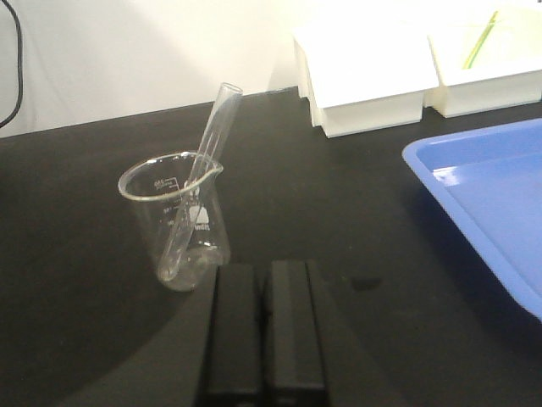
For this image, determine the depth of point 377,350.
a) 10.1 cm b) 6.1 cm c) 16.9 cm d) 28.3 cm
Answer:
d
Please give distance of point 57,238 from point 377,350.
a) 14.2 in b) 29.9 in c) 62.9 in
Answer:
a
